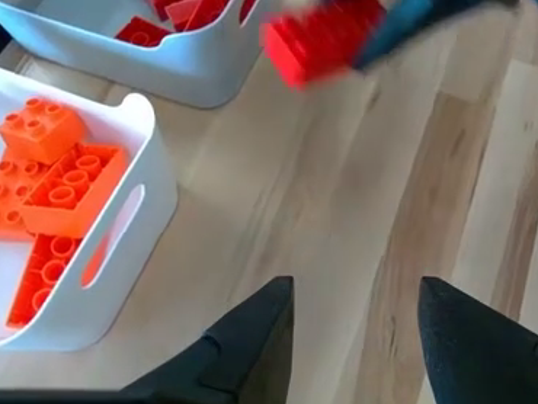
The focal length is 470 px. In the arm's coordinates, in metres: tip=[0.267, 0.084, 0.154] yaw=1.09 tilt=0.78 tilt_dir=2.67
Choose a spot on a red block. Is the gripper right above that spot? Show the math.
Red block: at (311, 39)
Spot straight below the gripper: (341, 380)
Error right in the image ≈ -0.015 m
Error up in the image ≈ 0.125 m
Image right, in the arm's axes = (cos(yaw), sin(yaw)) = (cos(1.09), sin(1.09)) = (0.462, 0.887)
Image up, in the arm's axes = (-sin(yaw), cos(yaw)) = (-0.887, 0.462)
Move = error right · image right + error up · image up = -0.015 · (0.462, 0.887) + 0.125 · (-0.887, 0.462) = (-0.118, 0.044) m
Target = tip + move = (0.267, 0.084) + (-0.118, 0.044) = (0.149, 0.128) m
Distance to move = √((-0.118)² + 0.044²) = 0.126 m
Lined up (within 0.02 m)? 0.126 ≥ 0.02, so no
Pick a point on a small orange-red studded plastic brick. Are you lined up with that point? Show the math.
Small orange-red studded plastic brick: at (44, 130)
Spot straight below the gripper: (341, 380)
Error right in the image ≈ -0.169 m
Error up in the image ≈ 0.129 m
Image right, in the arm's axes = (cos(yaw), sin(yaw)) = (cos(1.09), sin(1.09)) = (0.462, 0.887)
Image up, in the arm's axes = (-sin(yaw), cos(yaw)) = (-0.887, 0.462)
Move = error right · image right + error up · image up = -0.169 · (0.462, 0.887) + 0.129 · (-0.887, 0.462) = (-0.193, -0.090) m
Target = tip + move = (0.267, 0.084) + (-0.193, -0.090) = (0.074, -0.006) m
Distance to move = √((-0.193)² + (-0.090)²) = 0.213 m
Lined up (within 0.02 m)? 0.213 ≥ 0.02, so no
